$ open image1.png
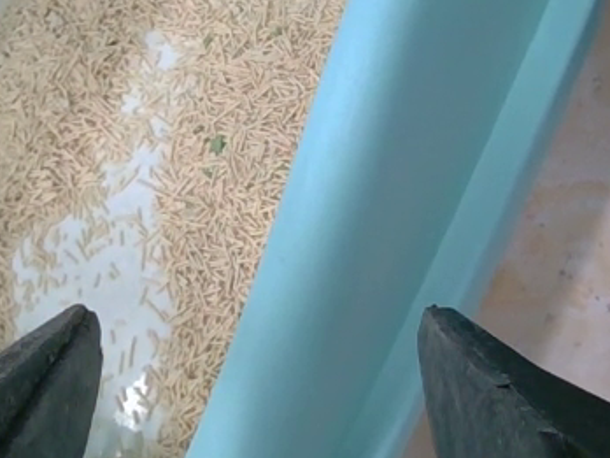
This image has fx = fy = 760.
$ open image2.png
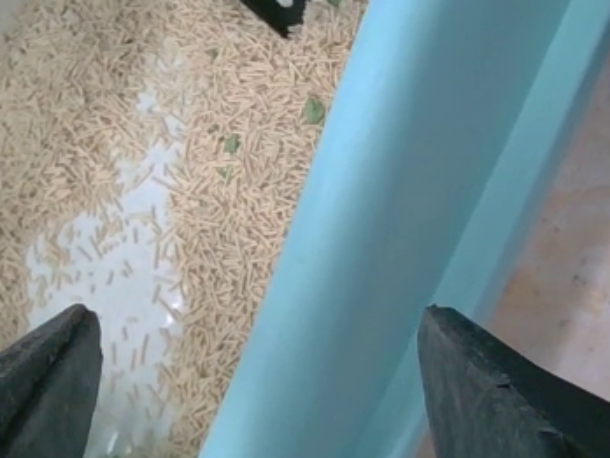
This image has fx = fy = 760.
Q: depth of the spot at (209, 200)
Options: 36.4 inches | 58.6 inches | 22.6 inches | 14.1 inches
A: 14.1 inches
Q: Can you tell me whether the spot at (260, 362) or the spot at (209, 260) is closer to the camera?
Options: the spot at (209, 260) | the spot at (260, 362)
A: the spot at (260, 362)
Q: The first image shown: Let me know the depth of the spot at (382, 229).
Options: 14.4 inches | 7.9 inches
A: 7.9 inches
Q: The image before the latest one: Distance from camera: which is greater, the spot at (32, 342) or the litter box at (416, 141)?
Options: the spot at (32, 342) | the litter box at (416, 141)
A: the litter box at (416, 141)
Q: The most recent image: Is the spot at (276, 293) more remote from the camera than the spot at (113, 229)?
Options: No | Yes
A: No
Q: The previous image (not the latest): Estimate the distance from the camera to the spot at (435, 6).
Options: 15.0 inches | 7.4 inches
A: 7.4 inches
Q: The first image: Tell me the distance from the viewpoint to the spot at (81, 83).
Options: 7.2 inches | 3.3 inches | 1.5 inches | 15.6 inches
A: 15.6 inches
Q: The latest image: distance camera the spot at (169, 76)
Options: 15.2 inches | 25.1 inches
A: 15.2 inches
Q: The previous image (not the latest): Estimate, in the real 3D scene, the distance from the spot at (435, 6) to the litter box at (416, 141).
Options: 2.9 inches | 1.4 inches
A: 1.4 inches
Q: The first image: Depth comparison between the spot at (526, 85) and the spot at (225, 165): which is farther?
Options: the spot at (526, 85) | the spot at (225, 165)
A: the spot at (225, 165)
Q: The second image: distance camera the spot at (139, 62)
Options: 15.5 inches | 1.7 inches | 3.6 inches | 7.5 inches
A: 15.5 inches
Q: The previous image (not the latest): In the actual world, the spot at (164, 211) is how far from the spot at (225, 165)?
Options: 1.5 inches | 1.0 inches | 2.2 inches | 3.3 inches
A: 1.5 inches
